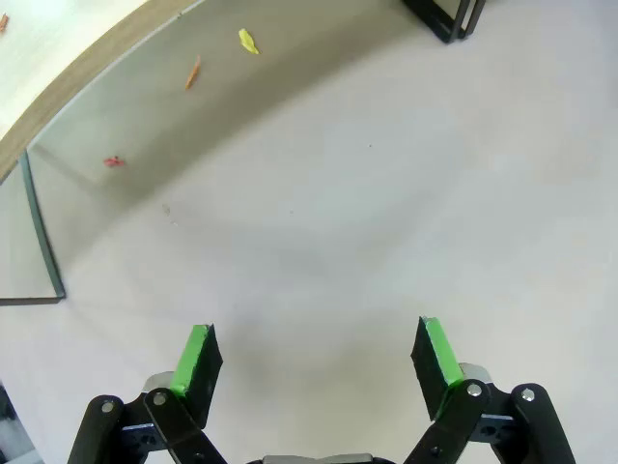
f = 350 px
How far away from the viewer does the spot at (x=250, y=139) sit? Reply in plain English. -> From the viewpoint of this photo, the spot at (x=250, y=139) is 25.2 centimeters away.
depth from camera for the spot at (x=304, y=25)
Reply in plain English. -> The scene depth at the spot at (x=304, y=25) is 25.6 centimeters.
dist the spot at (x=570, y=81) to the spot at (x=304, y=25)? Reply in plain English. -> The distance separating the spot at (x=570, y=81) and the spot at (x=304, y=25) is roughly 23.7 centimeters.
